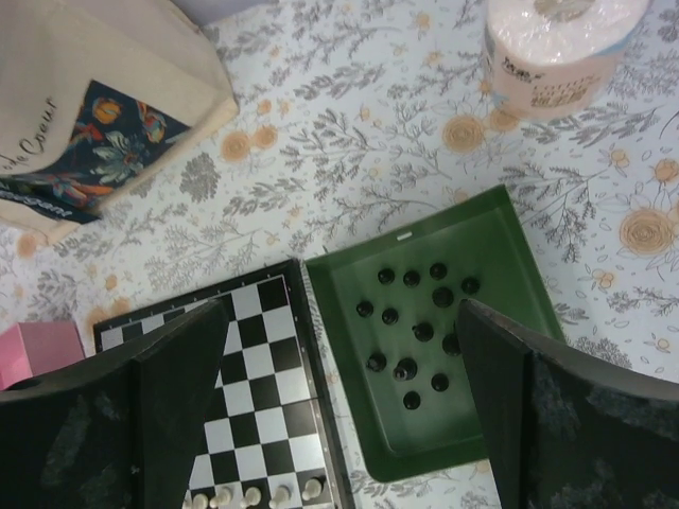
[request] which way from the green tray near column 474, row 238 is the gripper in the image, left or right?
[reply] left
[request] What vertical direction in the picture is the green tray near column 474, row 238 from the black pawn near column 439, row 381, up or down?
[reply] up
[request] The black pawn stays still: does the gripper need to go right to line up with it? Yes or no?
[reply] yes
